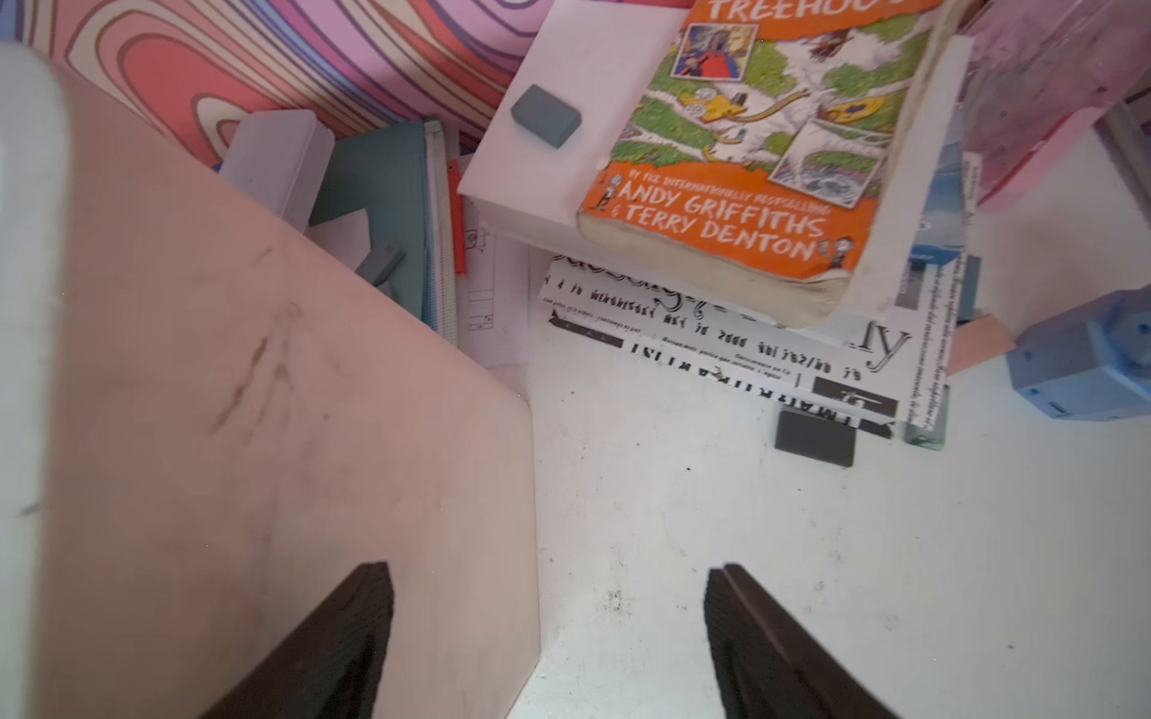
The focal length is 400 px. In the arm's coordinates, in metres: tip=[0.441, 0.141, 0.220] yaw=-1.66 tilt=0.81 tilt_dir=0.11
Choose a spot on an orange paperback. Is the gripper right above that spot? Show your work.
Orange paperback: pixel (749, 153)
Spot straight below the gripper: (616, 533)
Offset right in the picture ≈ 0.082 m
Offset up in the picture ≈ 0.174 m
Picture right, in the arm's axes = (cos(yaw), sin(yaw)) = (cos(-1.66), sin(-1.66)) = (-0.089, -0.996)
Picture up, in the arm's axes = (-sin(yaw), cos(yaw)) = (0.996, -0.089)
Move = offset right * picture right + offset up * picture up = 0.082 * (-0.089, -0.996) + 0.174 * (0.996, -0.089) = (0.166, -0.097) m
Goal = tip + move = (0.441, 0.141) + (0.166, -0.097) = (0.607, 0.044) m
Distance to move = sqrt(0.166^2 + (-0.097)^2) = 0.192 m
Lined up (within 0.02 m)? 0.192 >= 0.02, so no
